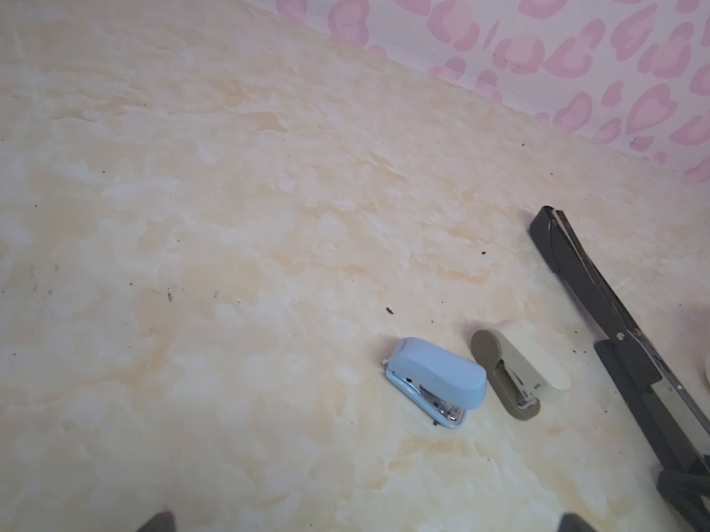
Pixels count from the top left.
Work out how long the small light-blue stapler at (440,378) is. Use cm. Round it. 6 centimetres
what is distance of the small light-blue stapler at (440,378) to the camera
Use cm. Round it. 23 centimetres
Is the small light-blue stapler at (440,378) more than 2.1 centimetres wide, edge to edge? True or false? true
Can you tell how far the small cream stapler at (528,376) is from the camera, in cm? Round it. 26 centimetres
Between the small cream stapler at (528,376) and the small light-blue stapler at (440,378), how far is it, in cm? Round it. 8 centimetres
